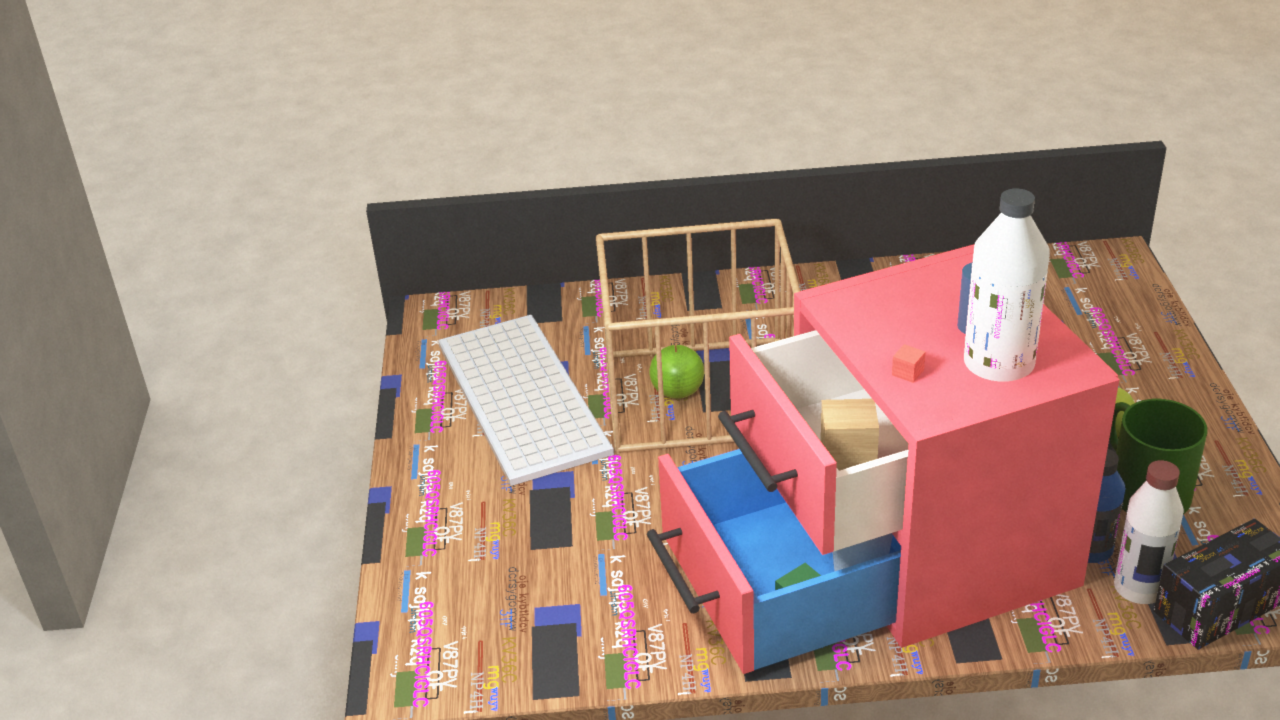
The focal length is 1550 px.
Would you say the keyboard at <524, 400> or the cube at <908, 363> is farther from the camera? The keyboard.
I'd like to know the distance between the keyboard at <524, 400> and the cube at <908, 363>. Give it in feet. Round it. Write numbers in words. Two feet.
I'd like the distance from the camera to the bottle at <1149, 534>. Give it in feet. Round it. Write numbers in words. Five feet.
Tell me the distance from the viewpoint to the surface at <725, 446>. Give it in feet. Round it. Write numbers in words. Six feet.
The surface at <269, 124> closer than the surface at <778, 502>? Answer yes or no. No.
